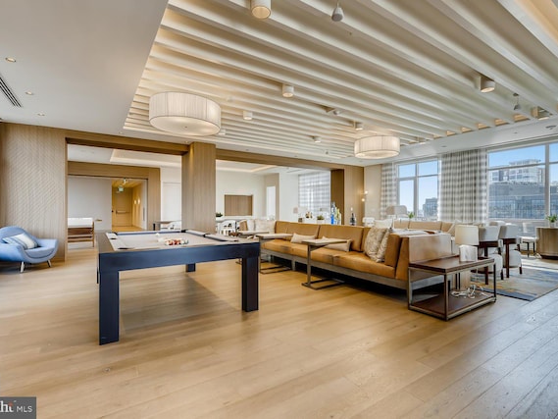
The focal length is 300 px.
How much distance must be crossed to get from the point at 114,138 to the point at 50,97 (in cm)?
239

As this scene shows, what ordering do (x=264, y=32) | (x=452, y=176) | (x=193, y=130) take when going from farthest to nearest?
(x=452, y=176)
(x=193, y=130)
(x=264, y=32)

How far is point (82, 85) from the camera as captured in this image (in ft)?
13.6

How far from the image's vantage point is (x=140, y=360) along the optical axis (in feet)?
7.98

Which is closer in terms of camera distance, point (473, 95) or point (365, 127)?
point (473, 95)

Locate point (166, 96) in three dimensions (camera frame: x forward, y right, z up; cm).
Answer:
(374, -141, 142)

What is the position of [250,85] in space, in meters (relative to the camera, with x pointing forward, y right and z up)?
(4.60, -0.44, 1.91)

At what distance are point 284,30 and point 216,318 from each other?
10.6 ft

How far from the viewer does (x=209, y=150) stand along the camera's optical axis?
7.84 meters

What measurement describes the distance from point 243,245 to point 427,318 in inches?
88.5

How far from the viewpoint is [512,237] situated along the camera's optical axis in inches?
220

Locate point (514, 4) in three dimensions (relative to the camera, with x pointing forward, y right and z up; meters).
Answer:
(2.63, 2.11, 1.84)

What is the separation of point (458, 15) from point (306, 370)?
11.2 feet

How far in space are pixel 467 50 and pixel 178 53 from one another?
351 cm

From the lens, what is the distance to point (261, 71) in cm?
391

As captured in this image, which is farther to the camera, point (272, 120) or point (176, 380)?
point (272, 120)

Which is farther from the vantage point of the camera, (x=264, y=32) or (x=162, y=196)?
(x=162, y=196)

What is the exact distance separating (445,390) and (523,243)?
8.63 metres

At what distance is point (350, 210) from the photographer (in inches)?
458

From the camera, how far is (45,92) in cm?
440

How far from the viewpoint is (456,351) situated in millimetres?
2546

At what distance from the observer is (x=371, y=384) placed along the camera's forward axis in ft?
6.83

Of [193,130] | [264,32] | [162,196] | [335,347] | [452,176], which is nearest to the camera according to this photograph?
[335,347]
